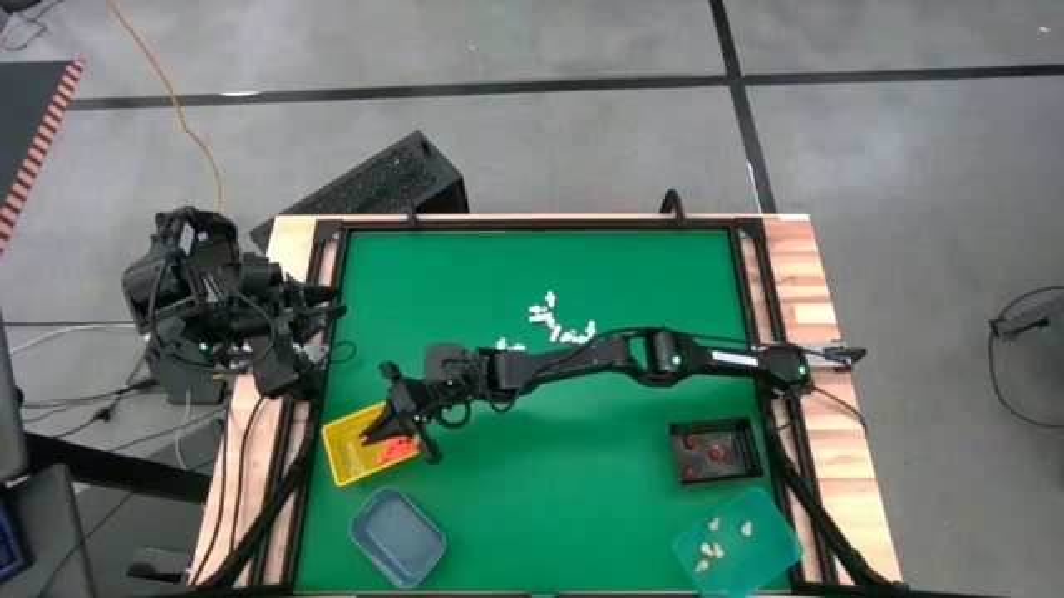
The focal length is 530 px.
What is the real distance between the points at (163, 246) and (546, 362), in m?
0.55
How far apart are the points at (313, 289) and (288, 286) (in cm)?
3.3
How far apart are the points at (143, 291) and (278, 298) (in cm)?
15.8
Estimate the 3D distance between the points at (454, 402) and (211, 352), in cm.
34.1
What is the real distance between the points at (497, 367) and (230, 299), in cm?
38.1
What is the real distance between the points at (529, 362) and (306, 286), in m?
0.34
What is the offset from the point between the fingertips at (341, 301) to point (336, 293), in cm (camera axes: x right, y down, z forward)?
-1.2, -1.2, 1.4
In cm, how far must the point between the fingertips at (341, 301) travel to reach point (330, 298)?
2.7
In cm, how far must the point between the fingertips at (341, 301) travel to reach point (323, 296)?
3.3
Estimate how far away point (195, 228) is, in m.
0.79
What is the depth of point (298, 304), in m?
0.76
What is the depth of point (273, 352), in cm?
64.8
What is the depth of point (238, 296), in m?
0.66
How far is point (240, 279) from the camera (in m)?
0.65
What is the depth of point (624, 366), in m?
0.78
